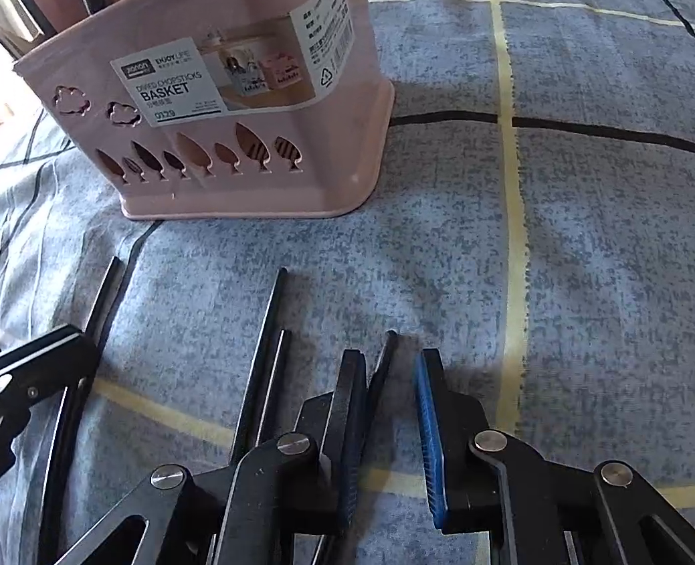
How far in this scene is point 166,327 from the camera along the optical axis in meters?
0.158

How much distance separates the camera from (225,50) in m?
0.107

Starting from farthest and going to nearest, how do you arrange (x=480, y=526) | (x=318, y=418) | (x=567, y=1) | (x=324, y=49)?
(x=567, y=1)
(x=324, y=49)
(x=318, y=418)
(x=480, y=526)

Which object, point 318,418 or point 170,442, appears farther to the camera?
point 170,442

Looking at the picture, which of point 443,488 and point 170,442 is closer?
point 443,488

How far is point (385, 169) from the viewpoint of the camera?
0.171 meters

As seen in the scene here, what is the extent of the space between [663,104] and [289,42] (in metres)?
0.189

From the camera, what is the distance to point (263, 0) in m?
0.091

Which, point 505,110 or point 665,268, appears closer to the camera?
point 665,268

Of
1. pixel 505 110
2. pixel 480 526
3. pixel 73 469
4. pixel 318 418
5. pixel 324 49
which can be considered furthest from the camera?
pixel 505 110

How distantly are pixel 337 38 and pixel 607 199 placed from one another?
0.119m

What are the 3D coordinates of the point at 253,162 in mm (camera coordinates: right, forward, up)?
(-38, 156, 47)

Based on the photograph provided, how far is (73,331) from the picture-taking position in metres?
0.157

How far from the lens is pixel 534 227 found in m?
0.139

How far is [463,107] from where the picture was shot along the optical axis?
17.9 cm

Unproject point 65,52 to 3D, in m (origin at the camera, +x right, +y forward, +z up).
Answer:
(-0.107, 0.107, 0.081)

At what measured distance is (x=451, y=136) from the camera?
0.561ft

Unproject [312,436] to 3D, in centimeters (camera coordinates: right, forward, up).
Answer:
(-0.8, 8.3, -3.3)

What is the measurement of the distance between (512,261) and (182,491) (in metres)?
0.122

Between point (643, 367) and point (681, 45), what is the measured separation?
0.787 feet

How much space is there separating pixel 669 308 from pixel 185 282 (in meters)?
0.188

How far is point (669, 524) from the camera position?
0.045 m

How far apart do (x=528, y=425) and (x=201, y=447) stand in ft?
0.354
